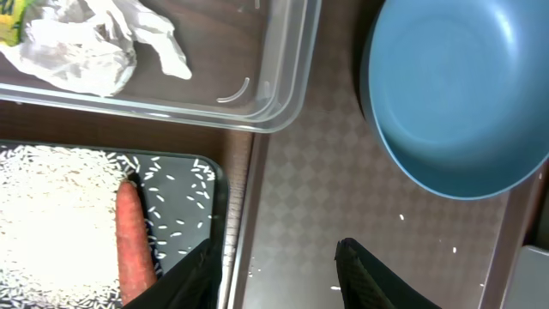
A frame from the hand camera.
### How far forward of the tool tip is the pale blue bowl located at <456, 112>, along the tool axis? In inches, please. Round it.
7

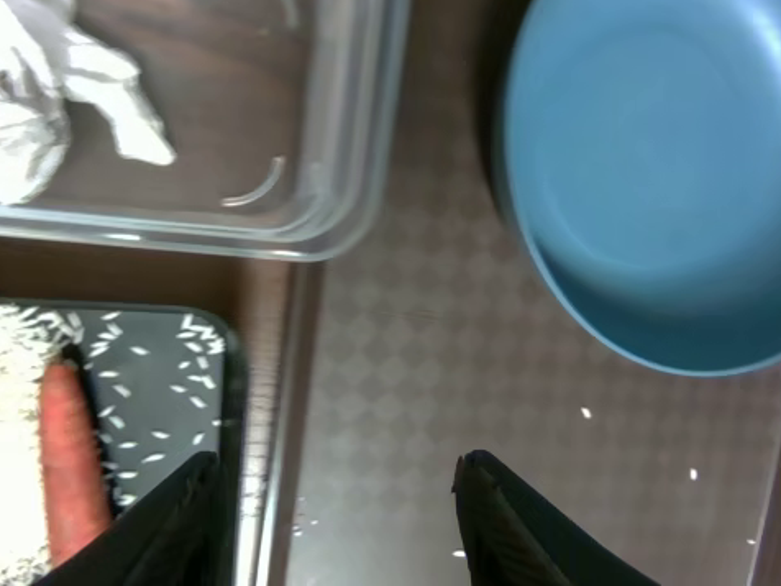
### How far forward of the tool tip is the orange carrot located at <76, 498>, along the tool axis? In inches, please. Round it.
3

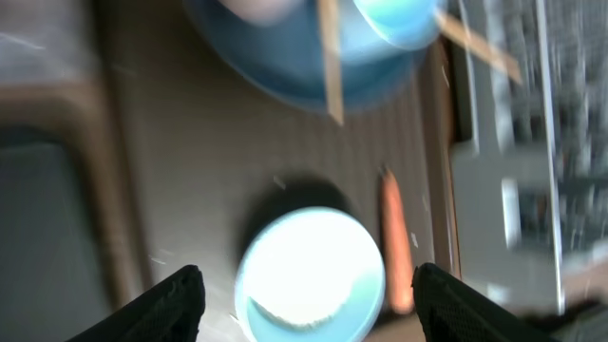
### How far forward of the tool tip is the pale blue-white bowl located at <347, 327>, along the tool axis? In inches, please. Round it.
5

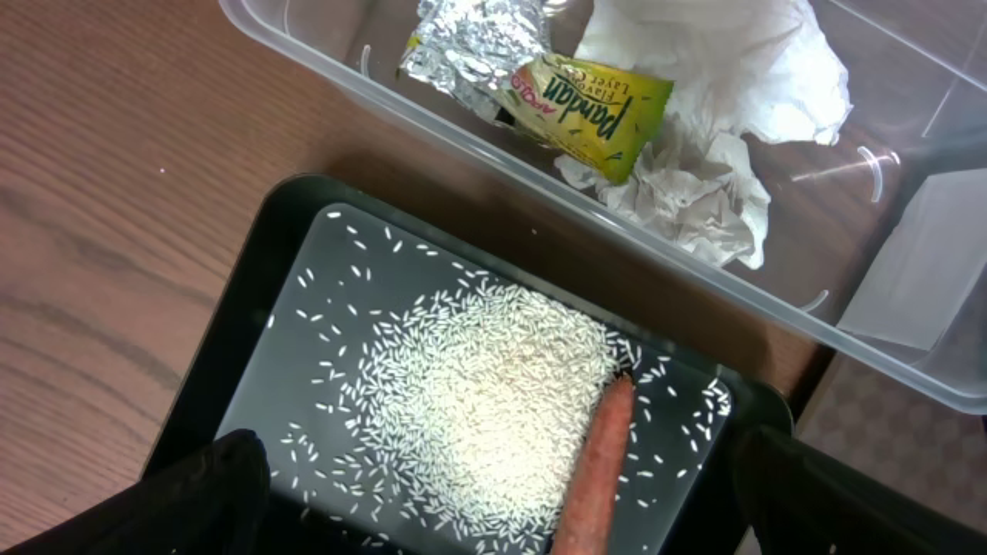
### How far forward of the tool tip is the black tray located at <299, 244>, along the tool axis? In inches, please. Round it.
7

